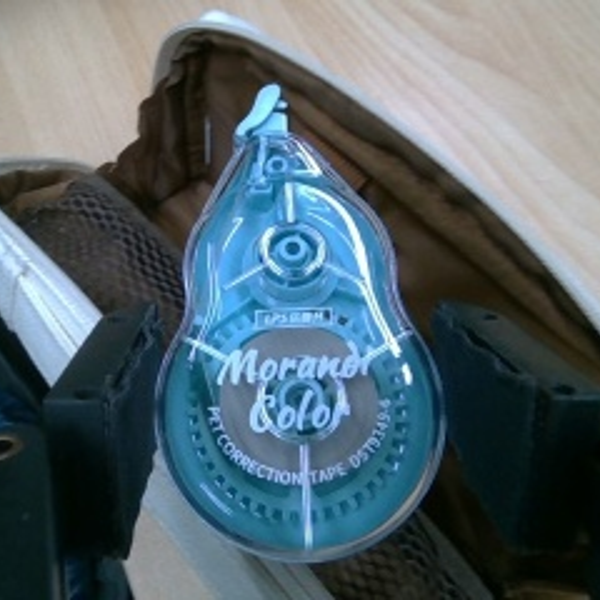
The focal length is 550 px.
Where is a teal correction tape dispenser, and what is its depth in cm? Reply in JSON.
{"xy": [303, 421], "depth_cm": 8.3}
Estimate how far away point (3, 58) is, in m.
0.29
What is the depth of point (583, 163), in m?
0.25
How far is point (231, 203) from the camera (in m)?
0.09
